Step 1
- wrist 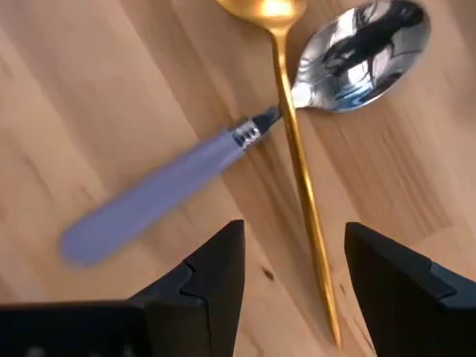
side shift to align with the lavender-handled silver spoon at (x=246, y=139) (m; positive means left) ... +0.02
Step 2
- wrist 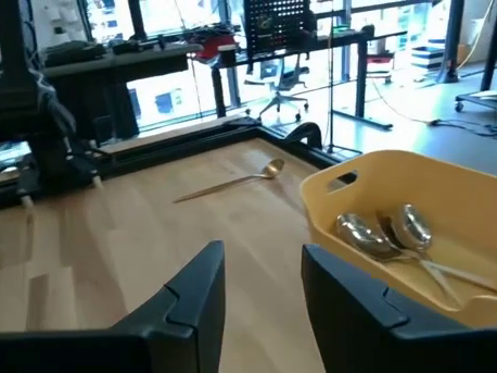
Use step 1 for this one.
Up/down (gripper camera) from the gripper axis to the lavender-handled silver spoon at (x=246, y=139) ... up
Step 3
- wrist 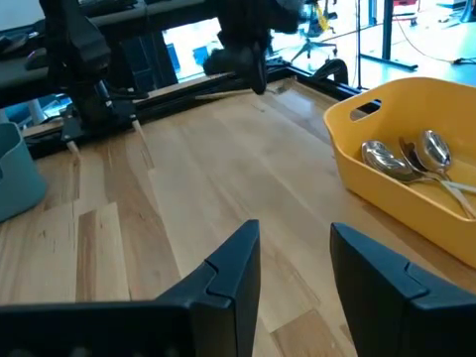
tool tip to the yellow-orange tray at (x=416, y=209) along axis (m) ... 0.13
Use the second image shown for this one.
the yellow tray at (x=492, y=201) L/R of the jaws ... right
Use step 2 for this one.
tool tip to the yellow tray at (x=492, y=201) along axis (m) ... 0.19
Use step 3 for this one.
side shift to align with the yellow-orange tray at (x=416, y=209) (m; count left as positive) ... -0.10
